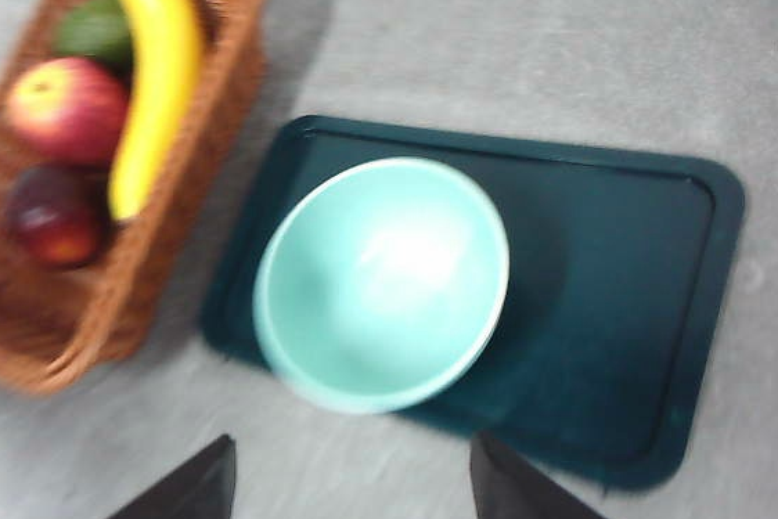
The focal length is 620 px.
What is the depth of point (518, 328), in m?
0.311
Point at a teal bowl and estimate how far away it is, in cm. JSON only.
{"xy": [381, 285], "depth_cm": 34.4}
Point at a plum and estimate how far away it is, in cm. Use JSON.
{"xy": [57, 217], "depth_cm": 37.8}
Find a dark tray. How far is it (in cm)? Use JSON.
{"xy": [615, 291], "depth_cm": 29.9}
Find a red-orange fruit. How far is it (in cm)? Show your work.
Location: (68, 110)
Edge pixels: (49, 157), (82, 58)
Span in the image = sqrt((82 - 49)**2 + (157 - 58)**2) = 104 px
Real span ~ 6.6 cm
Depth = focal length * real span / span in the image = 620 * 6.6 / 104 = 39.3 cm
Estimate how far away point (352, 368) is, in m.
0.307
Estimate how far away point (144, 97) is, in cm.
37.9
